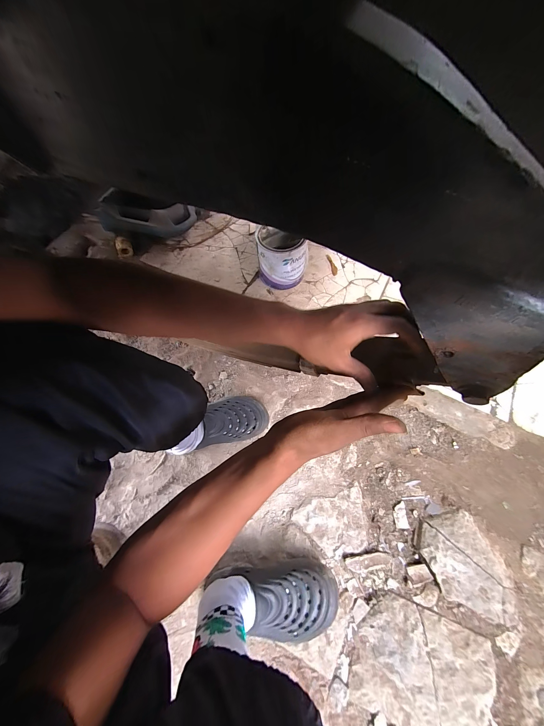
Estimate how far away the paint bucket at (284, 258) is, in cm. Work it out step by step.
Opposite edges: (278, 229), (278, 290)
Actual size ≈ 19.4 cm
Size in the image = 290 - 229 = 61 px
Focal length ≈ 250 px
Distance = focal length * actual size / size in the image = 250 * 19.4 / 61 = 79.5 cm
